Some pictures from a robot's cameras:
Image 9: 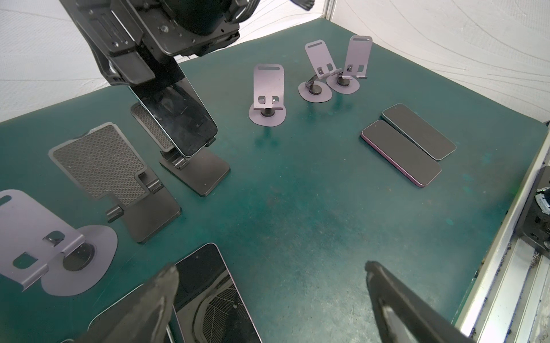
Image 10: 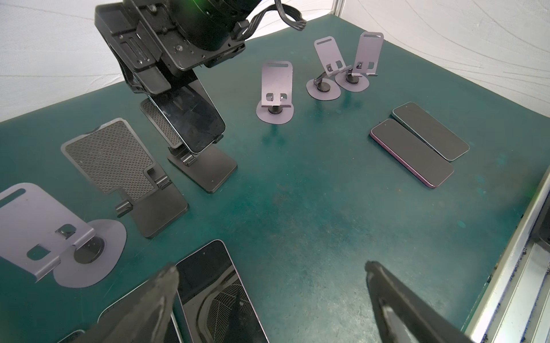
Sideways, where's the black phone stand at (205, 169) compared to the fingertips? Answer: Left 11.0 cm.
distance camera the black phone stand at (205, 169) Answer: 33.3 cm.
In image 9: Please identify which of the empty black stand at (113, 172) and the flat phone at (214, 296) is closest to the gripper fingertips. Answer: The flat phone.
